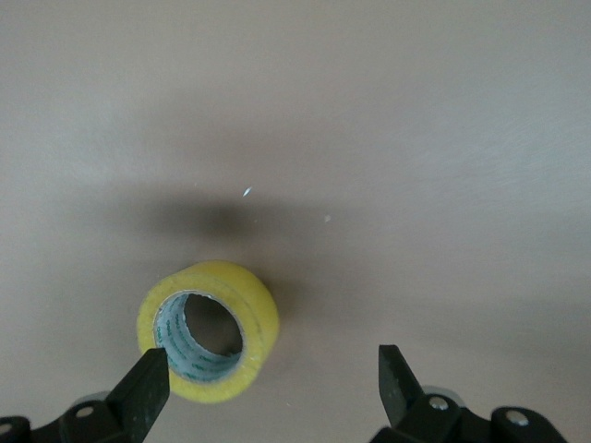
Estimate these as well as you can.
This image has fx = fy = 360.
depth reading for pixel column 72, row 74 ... 32.3 cm
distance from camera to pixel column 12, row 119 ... 33.9 cm
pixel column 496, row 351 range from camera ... 27.7 cm
